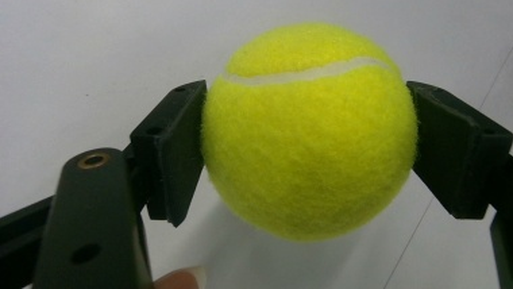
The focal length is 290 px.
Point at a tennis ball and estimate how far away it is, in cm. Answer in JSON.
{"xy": [311, 123], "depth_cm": 7.5}
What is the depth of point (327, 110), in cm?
7.5
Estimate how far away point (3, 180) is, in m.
0.14
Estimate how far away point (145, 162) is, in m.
0.08
